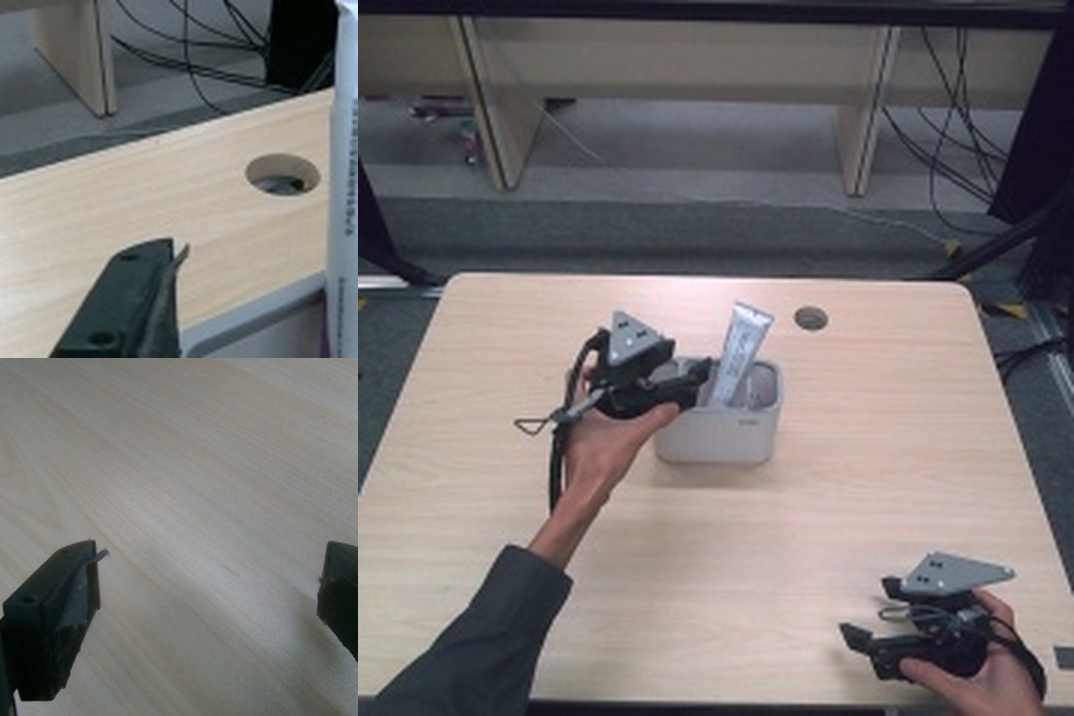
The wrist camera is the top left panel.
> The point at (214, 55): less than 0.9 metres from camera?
nope
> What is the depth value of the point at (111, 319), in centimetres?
7.9 centimetres
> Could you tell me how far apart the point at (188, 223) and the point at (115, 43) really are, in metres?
1.836 metres
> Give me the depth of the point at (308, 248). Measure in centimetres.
35.4 centimetres
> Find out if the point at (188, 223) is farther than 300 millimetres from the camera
yep
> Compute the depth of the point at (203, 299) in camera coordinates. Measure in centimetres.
31.9 centimetres
